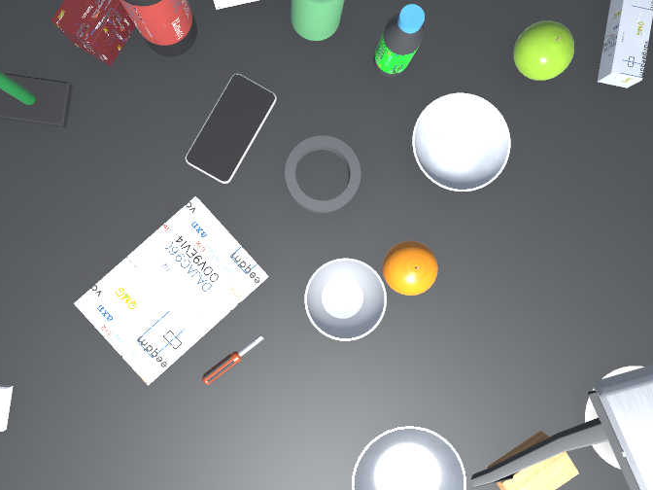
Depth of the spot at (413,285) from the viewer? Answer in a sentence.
It's 71.6cm away.

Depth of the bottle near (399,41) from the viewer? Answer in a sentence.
It's 68.1cm away.

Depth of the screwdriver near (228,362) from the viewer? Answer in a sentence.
It's 74.1cm away.

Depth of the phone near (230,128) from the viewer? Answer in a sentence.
It's 76.1cm away.

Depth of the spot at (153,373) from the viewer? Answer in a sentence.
It's 72.9cm away.

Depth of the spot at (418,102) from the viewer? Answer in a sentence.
It's 79.1cm away.

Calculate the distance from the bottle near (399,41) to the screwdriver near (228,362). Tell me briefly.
~47.4cm

